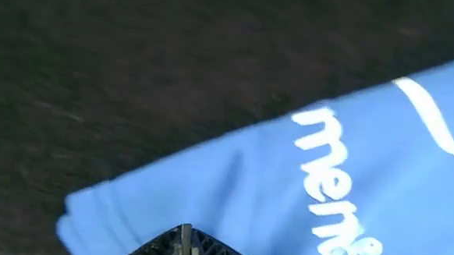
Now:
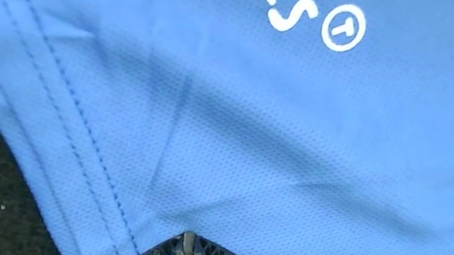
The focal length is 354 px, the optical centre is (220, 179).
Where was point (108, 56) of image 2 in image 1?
hidden
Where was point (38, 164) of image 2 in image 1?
out of view
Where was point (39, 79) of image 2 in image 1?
out of view
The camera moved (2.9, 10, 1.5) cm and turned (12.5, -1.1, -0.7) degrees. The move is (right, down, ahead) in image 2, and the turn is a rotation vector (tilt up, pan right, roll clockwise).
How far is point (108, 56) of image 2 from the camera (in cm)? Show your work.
Match in image 1: hidden, so can't triangulate
Estimated depth ≈ 12.5 cm
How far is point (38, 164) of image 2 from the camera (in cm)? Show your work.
Match in image 1: out of view, so can't triangulate
Estimated depth ≈ 12.5 cm
